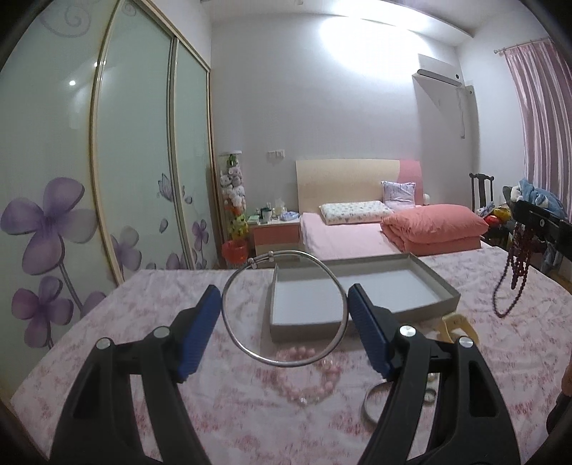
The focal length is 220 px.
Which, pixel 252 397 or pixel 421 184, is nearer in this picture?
pixel 252 397

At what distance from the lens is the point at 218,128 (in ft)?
6.904

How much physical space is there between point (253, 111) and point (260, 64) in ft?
1.960

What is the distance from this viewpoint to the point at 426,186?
7.354 feet

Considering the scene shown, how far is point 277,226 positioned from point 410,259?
5.335ft

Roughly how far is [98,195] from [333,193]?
203.4 centimetres

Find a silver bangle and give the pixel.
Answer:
(285, 309)

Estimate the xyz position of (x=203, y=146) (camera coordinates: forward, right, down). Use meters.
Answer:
(1.931, -0.805, -0.852)

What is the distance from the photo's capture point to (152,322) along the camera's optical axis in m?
0.326

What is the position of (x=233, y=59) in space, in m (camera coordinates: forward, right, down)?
(1.864, -0.593, -1.980)

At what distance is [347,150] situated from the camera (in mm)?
2163

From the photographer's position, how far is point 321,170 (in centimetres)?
217.3

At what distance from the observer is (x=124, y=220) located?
0.892 metres

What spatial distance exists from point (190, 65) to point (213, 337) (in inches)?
86.44

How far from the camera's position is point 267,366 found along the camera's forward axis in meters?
0.246

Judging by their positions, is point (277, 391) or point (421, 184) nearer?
point (277, 391)

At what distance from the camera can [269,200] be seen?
7.605ft
